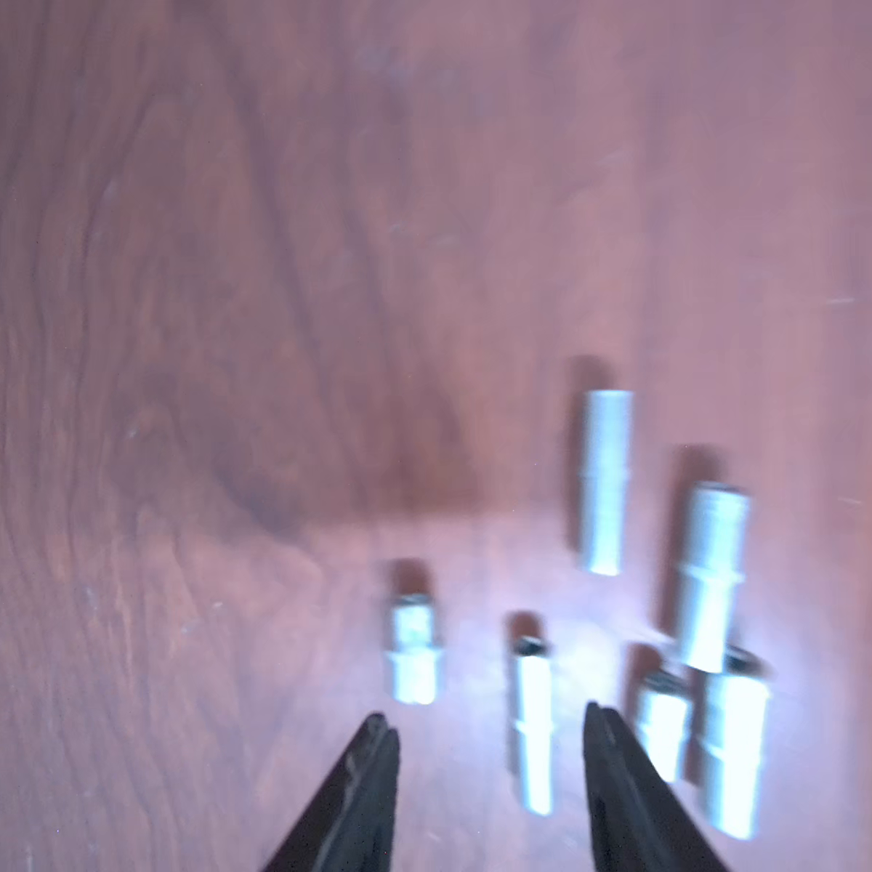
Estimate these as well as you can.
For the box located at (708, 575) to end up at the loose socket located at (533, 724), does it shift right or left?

Left

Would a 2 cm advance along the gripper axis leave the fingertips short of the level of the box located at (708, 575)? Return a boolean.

True

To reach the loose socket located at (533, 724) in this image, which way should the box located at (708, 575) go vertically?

Down

